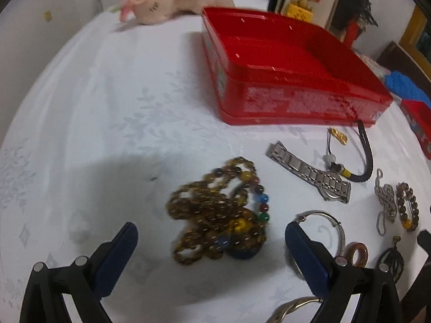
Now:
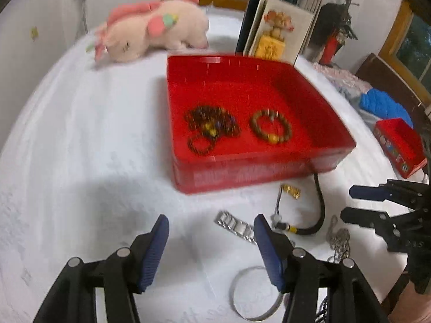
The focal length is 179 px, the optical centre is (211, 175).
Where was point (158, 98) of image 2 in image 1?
[192, 46]
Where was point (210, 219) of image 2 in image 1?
[261, 152]
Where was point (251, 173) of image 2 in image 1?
[304, 103]
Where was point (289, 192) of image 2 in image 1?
[337, 137]
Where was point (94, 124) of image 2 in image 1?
[122, 68]
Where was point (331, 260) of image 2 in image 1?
[381, 216]
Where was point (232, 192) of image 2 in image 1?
[281, 127]
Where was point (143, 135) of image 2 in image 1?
[178, 73]
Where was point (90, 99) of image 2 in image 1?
[117, 51]
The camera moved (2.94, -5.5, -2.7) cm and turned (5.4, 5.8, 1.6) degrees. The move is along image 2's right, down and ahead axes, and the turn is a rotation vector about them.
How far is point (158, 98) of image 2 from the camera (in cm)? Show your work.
Same point in image 1: (192, 46)
Lens distortion: too large to triangulate
Depth by eye ≈ 28.0 cm
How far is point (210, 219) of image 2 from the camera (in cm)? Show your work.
Same point in image 1: (261, 152)
Lens distortion: small
Without the rotation = (261, 152) rotated by (-5.4, -5.8, -1.6) degrees = (241, 168)
Disparity in y = 168 - 219 = -51 px
Pixels from centre = 168 - 175 = -7 px
Depth = (focal length × move down - pixels from centre × move ahead) / disparity = (179 × (-5.5) - (-7) × (-2.7)) / (-51) = (-984.5 - 18.9) / (-51) = -1003.4 / (-51) = 19.7 cm
